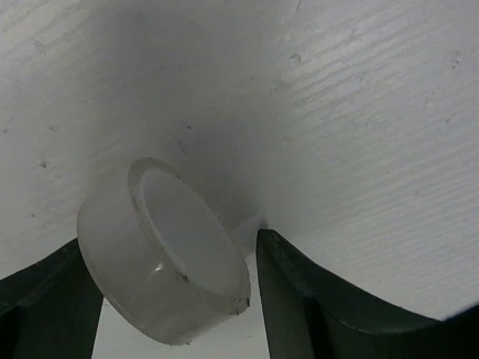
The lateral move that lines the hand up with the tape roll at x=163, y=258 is 0.003 metres left.
